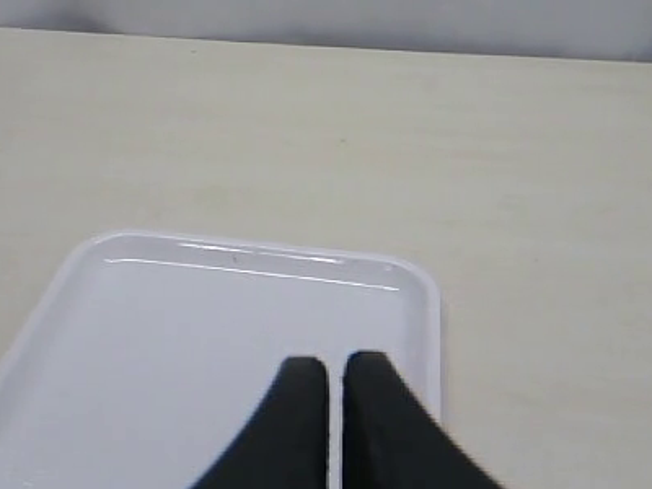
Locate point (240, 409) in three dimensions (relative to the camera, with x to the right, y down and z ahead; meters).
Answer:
(-0.038, 0.074, 0.361)

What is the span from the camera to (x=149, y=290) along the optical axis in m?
0.424

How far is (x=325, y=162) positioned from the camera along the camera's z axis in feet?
1.776

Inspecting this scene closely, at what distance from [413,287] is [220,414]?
0.411 ft

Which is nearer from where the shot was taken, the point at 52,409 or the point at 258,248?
the point at 52,409

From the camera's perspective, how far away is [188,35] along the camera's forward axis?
2.395ft

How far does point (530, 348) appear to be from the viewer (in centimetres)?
39.8

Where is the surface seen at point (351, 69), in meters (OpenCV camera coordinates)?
(0.021, -0.147, 0.673)

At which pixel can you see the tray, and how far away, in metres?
(261, 256), 0.436 metres

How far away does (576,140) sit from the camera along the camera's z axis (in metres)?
0.576

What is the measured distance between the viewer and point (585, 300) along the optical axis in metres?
0.431

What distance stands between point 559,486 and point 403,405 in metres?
0.263

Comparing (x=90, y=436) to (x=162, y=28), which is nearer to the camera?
(x=90, y=436)

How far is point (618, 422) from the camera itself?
363mm

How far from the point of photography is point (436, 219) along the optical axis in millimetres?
488

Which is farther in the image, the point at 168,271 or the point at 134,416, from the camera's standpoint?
the point at 168,271

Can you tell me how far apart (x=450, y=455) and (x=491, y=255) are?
1.254 feet

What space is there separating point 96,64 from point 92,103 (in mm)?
74
